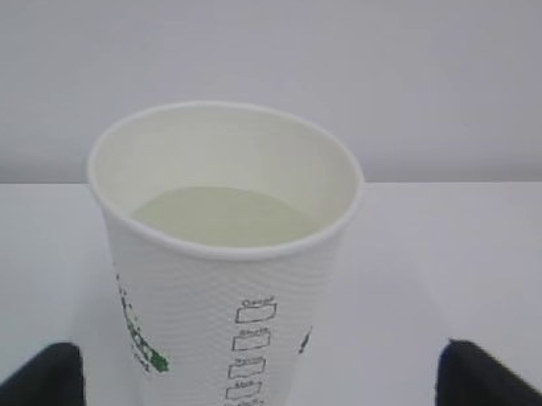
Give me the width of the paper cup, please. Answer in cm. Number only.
6.9
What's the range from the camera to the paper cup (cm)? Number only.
17.7
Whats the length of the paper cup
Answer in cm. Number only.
11.7
